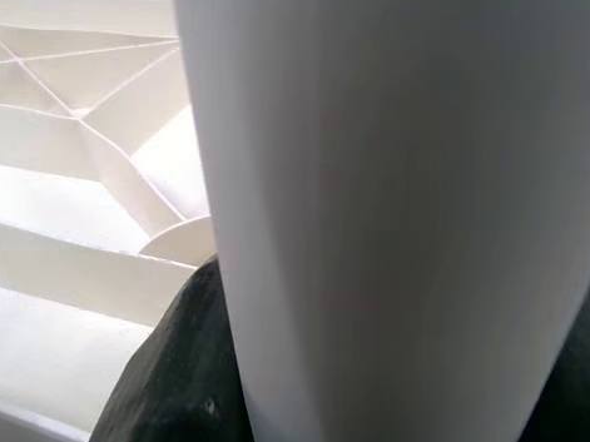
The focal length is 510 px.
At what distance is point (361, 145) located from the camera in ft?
0.153

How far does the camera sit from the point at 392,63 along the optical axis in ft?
0.138

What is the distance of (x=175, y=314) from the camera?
6.7 centimetres

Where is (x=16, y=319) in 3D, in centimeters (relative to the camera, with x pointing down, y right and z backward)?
(3.1, -8.6, -16.3)

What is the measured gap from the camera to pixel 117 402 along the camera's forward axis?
0.062m

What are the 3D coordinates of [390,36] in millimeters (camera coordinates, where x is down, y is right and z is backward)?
(-15, 8, -41)

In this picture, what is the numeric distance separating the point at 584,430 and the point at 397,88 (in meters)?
0.044

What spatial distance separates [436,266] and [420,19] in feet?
0.079

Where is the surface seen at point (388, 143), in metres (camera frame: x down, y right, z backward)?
(-0.007, 0.009, -0.046)

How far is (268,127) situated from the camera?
0.164ft

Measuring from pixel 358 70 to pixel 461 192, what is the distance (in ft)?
0.048

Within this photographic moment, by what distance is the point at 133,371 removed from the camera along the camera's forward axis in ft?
0.210

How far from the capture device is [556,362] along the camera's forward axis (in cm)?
5.8

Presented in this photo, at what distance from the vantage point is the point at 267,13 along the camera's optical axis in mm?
45

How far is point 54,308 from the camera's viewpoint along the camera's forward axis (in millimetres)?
166
